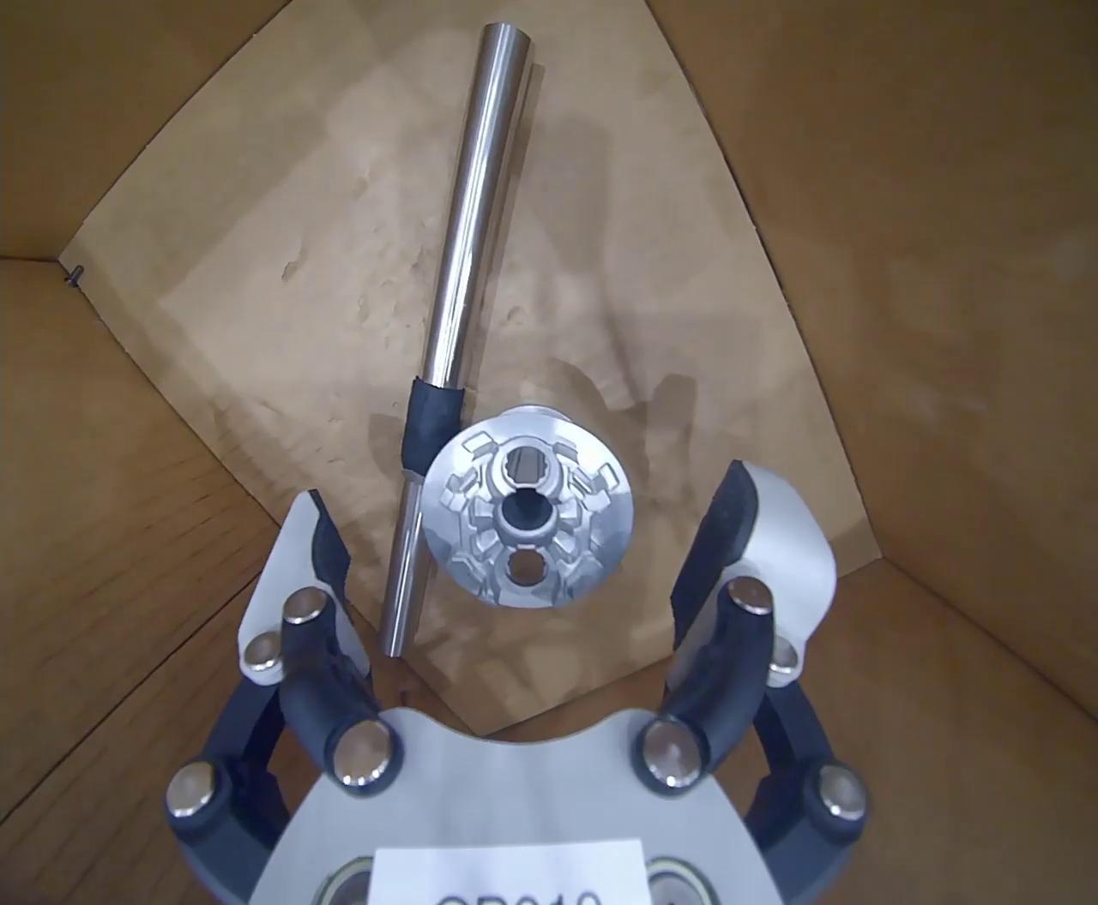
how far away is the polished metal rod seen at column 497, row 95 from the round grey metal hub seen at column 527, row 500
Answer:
~0.120 meters.
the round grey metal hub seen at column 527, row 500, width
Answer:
~0.056 meters.
